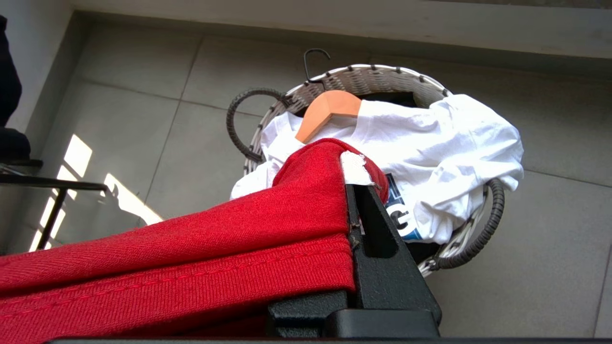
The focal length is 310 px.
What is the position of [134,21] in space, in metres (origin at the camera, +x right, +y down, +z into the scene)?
(-0.659, -0.573, 1.159)

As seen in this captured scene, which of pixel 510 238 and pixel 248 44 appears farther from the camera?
pixel 248 44

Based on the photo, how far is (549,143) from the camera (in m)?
0.68

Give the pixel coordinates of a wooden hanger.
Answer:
(325, 112)

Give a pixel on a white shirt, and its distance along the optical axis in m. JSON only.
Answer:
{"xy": [430, 144], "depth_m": 0.422}

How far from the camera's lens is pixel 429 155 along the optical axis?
1.380 feet

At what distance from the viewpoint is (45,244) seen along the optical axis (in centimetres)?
115.0

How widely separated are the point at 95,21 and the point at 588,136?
1727 mm

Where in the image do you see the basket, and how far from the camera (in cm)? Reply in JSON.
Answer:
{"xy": [363, 77], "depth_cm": 51.4}

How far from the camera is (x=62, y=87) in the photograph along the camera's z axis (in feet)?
4.18

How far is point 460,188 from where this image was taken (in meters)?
0.39

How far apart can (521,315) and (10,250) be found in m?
1.70

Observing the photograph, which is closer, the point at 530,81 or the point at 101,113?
the point at 530,81

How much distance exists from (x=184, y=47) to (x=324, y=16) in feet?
2.00

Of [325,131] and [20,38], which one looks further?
[20,38]

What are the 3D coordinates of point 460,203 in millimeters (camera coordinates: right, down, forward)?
(192, 39, 386)

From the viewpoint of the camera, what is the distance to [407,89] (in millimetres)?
505

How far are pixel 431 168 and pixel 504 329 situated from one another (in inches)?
17.95

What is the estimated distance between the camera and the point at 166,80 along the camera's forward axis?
1.11 metres

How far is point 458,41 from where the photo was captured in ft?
2.31
